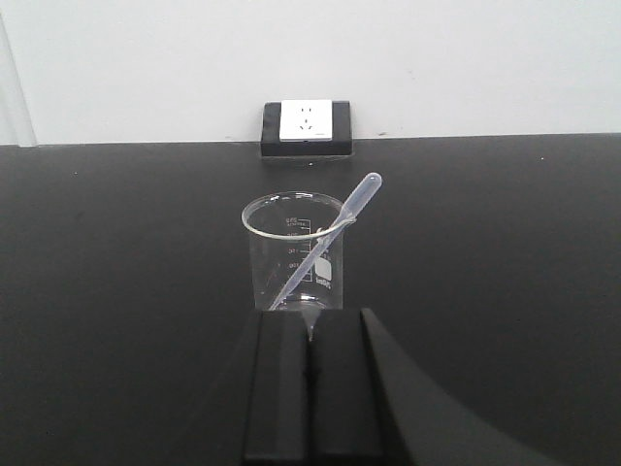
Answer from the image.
Give me the range from the camera to the white wall at pixel (438, 58). (Use "missing" if it's out of view.)
~79.0cm.
Give me the range from the camera to pixel (580, 32).
~76.3cm.
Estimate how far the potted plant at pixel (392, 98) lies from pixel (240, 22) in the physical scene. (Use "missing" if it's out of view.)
missing
depth check: the black counter at pixel (115, 244) vs pixel (474, 149), which is farther
(Use "missing" if it's out of view.)
Pixel (474, 149).
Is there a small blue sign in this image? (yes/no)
No.
Next, the distance between the wall socket at pixel (306, 120) and pixel (263, 411). (Use "missing" if it's out of view.)
~73.3cm.
